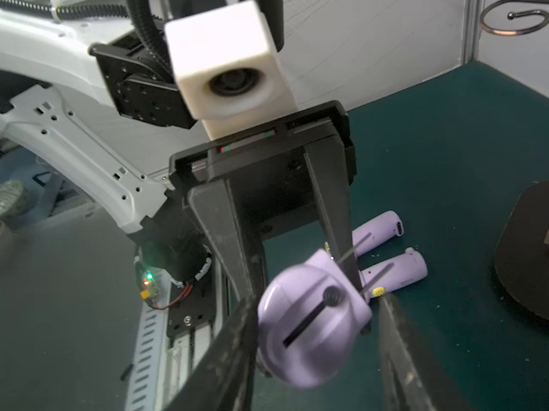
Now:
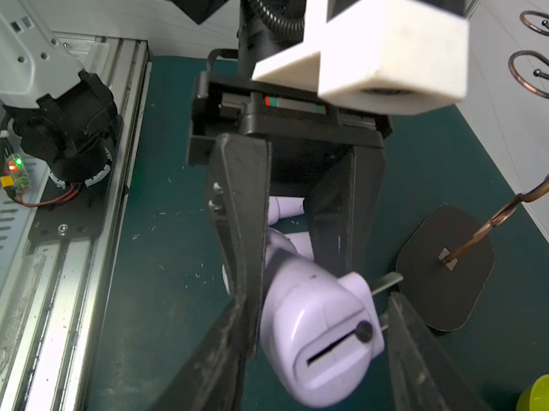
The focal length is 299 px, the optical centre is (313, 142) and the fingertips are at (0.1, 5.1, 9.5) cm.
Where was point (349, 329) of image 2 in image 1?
[318, 300]
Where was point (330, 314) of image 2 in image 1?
[290, 290]
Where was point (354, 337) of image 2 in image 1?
[326, 307]
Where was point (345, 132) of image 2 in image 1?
[294, 139]
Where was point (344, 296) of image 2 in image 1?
[303, 271]
